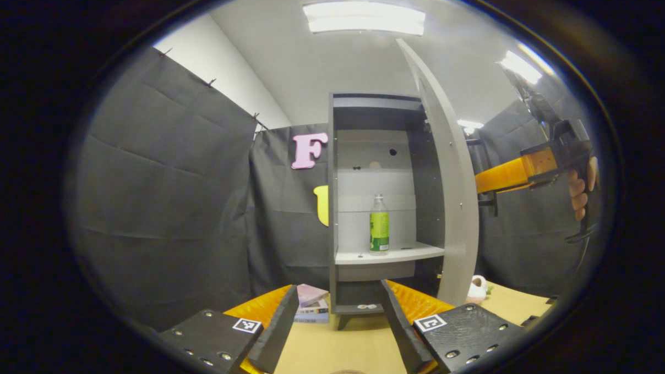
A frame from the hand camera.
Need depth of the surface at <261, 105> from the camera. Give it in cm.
210.2 centimetres.
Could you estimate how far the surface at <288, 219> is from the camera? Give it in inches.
43.6 inches.
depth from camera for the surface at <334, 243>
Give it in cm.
47.5 centimetres.
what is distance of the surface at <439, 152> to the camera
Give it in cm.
48.4 centimetres.
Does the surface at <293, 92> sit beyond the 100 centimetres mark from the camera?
Yes.
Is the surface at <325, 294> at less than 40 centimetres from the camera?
No.
